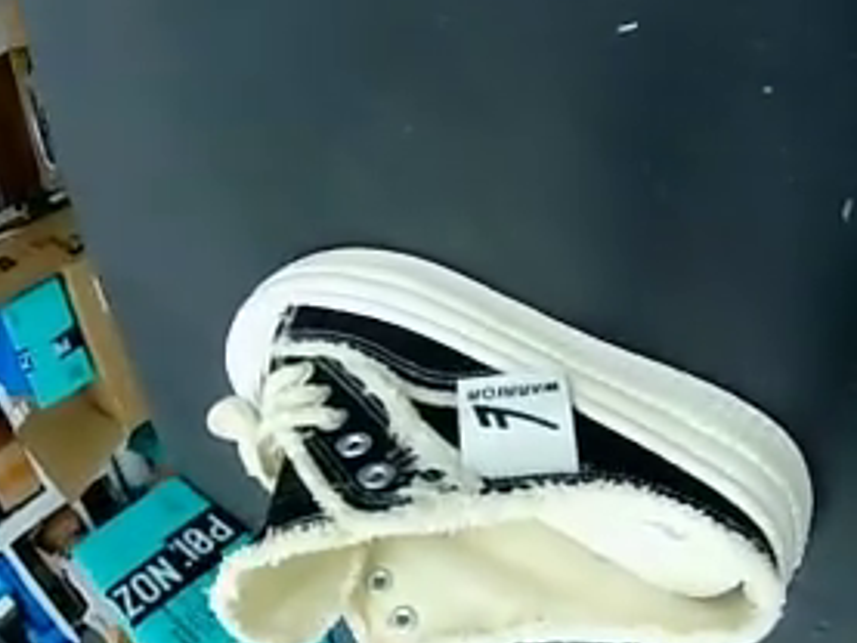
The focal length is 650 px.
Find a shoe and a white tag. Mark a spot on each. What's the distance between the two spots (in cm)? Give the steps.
Shoe: at (419, 523), depth ≈ 17.9 cm
White tag: at (515, 418), depth ≈ 19.3 cm
Offset in the image plane ≈ 4.2 cm
Depth offset = 19.3 - 17.9 = 1.4 cm
Total distance = √(offset in the image plane² + depth offset²) = √(4.2² + 1.4²) = 4.4 cm
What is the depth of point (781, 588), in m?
0.161
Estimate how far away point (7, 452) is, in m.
2.500
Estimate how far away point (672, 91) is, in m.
0.147
